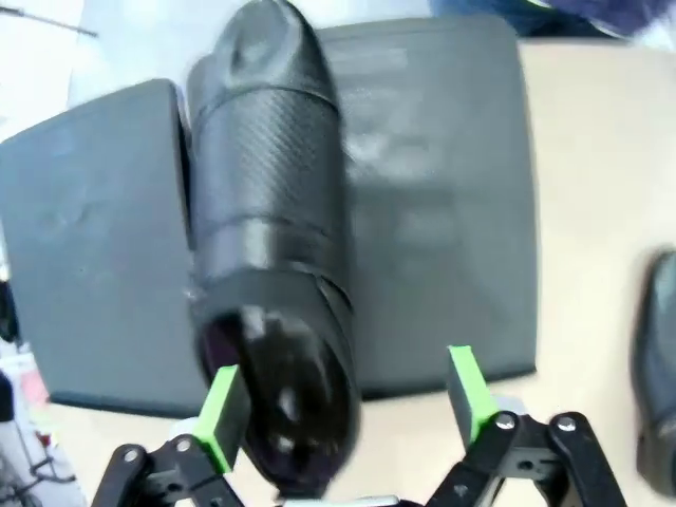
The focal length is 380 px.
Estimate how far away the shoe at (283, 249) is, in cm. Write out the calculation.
Actual size ≈ 6.7 cm
Endpoints: (193, 255), (346, 245)
Size in pixels = √((346 − 193)² + (255 − 245)²) = 153 px
Depth = focal length × actual size / size in pixels = 380 × 6.7 / 153 = 16.6 cm
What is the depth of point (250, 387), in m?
0.152
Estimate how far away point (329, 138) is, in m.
0.176
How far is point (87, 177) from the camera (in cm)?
22.9
